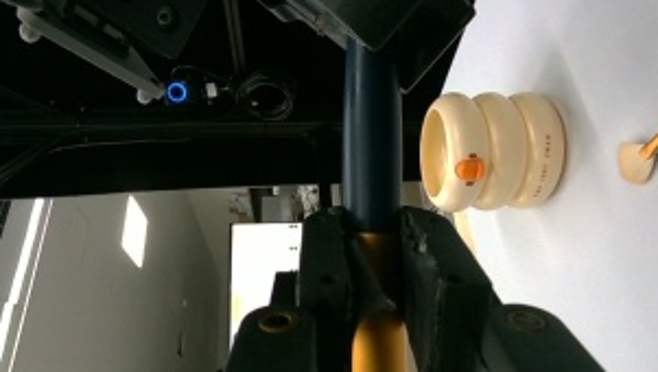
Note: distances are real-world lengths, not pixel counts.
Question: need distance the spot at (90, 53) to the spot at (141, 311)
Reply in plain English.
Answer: 312.2 cm

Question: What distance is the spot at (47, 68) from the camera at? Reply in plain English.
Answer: Roughly 117.2 cm.

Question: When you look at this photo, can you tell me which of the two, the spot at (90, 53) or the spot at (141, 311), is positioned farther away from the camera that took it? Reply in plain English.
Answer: My answer is the spot at (141, 311).

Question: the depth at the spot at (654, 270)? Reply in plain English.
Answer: Its depth is about 28.7 cm.

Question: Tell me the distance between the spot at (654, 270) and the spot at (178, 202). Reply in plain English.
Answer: That's roughly 356.1 cm.

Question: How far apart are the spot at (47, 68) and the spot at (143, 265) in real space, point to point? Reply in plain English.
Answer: Best guess: 211.9 cm.

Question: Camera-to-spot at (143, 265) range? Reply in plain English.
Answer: 306.3 cm.

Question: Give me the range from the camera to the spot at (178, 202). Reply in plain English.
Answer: The camera is 358.7 cm from the spot at (178, 202).

